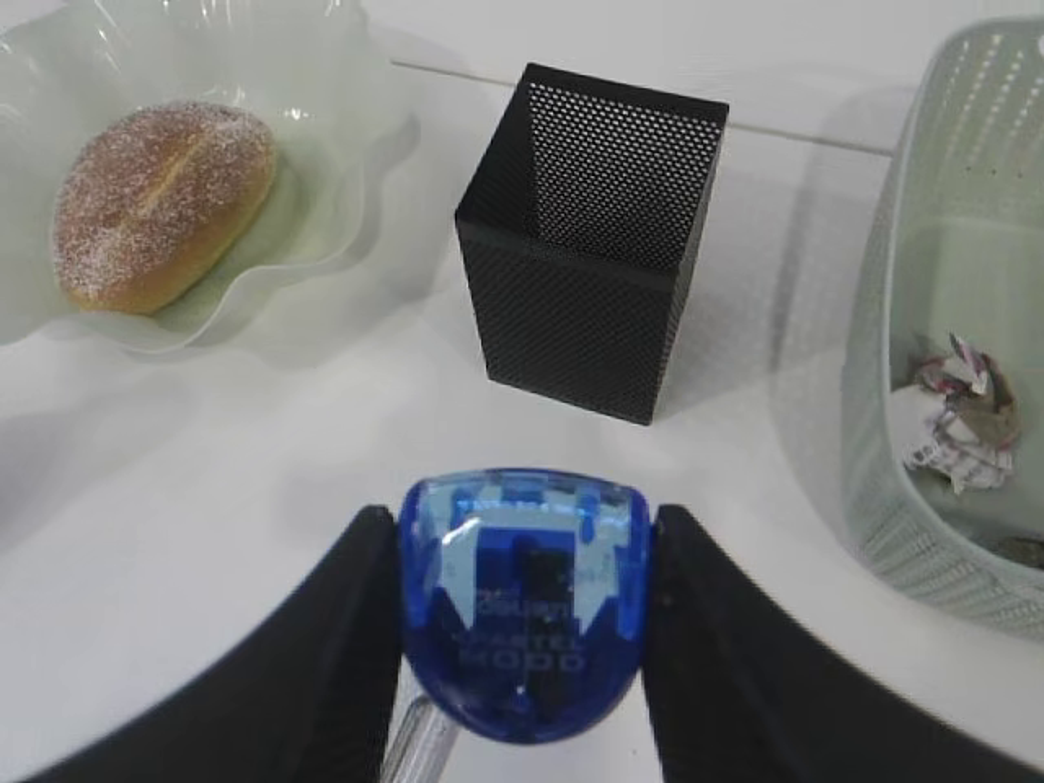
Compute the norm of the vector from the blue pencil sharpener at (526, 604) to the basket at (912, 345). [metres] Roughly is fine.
My estimate is 0.28 m.
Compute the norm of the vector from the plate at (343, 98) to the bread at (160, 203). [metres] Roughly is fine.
My estimate is 0.11 m.
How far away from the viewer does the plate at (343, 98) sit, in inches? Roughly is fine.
Close to 15 in.
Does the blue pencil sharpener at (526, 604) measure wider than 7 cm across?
nope
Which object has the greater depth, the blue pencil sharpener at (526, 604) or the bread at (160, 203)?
The farther one is the bread.
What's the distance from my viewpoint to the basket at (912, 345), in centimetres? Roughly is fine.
Approximately 33 cm.
